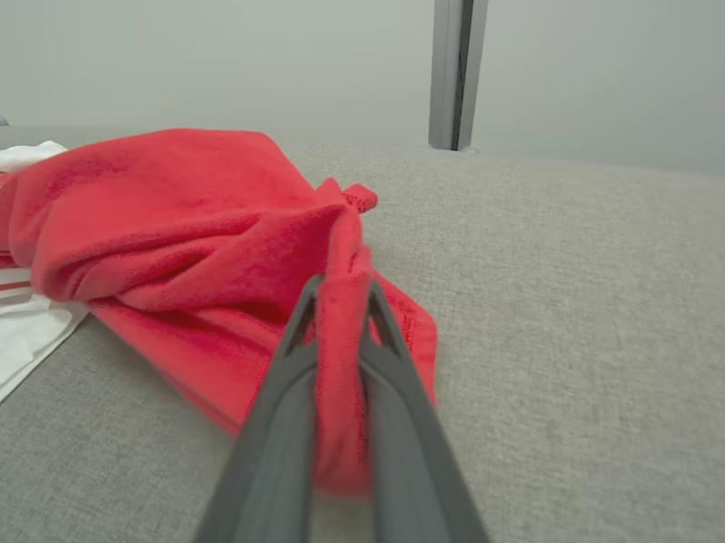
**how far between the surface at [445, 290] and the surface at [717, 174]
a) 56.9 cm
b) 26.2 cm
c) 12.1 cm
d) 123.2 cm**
a)

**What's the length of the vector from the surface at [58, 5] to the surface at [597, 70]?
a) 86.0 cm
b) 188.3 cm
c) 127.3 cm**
a)

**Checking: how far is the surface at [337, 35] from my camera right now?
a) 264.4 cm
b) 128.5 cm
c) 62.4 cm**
c)

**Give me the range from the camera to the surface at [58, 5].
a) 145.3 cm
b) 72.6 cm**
b)

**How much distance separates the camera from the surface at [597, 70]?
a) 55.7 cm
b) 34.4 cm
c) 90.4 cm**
a)

